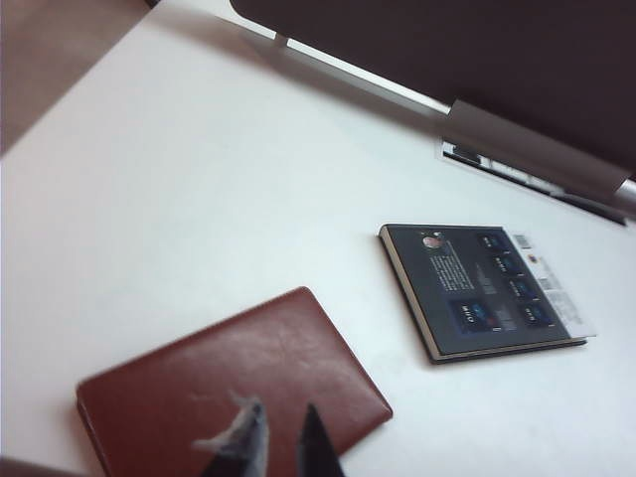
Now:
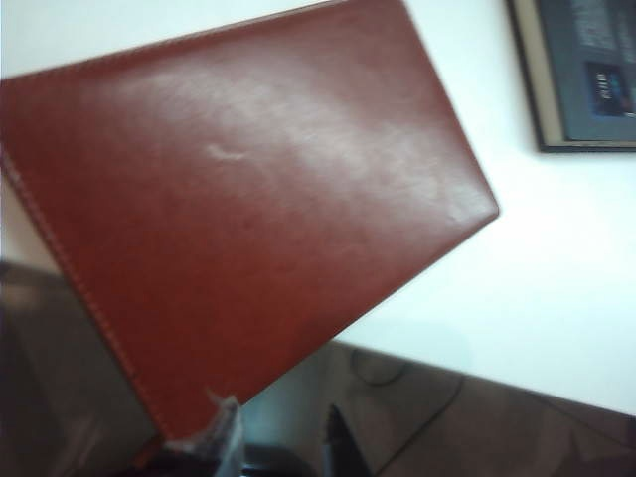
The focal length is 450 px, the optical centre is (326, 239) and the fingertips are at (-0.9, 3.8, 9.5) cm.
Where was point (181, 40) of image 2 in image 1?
[180, 339]
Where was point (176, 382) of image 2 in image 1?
out of view
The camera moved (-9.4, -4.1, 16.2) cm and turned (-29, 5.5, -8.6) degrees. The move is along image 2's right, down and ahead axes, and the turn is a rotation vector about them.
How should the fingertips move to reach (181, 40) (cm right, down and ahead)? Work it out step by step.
In image 1: (180, 339)
Lens distortion: small
With the camera's turn undone = (180, 339) rotated by (29, -5.5, 8.6) degrees = (128, 77)
Disparity in x = 128 - 181 = -53 px
Pixels from centre = 128 - 326 = -198 px
Depth = (focal length * move right - pixels from centre * move ahead) / disparity = (450 * (-9.4) - (-198) * 16.2) / (-53) = (-4230 - (-3207.6)) / (-53) = -1022.4 / (-53) = 19.3 cm
Right of the camera = (x - centre x) * depth / focal length = (181 - 326) * 19.3 / 450 = -6.2 cm
Down from the camera = (y - centre y) * depth / focal length = (40 - 239) * 19.3 / 450 = -8.5 cm
From the fingertips = (right, down, depth) - fingertips = (-6.2, -8.5, 19.3) - (-0.9, 3.8, 9.5) = (-5.3, -12.3, 9.8) cm
Is that point where the fingertips would close? no
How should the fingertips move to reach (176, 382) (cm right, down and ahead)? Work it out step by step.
In image 1: out of view, so can't triangulate
Estimated depth ~ 17.0 cm
Right of the camera = (x - centre x) * depth / focal length = (176 - 326) * 17.0 / 450 = -5.7 cm
Down from the camera = (y - centre y) * depth / focal length = (382 - 239) * 17.0 / 450 = 5.4 cm
From the fingertips = (right, down, depth) - fingertips = (-5.7, 5.4, 17.0) - (-0.9, 3.8, 9.5) = (-4.8, 1.6, 7.5) cm
Is that point where the fingertips would close? no
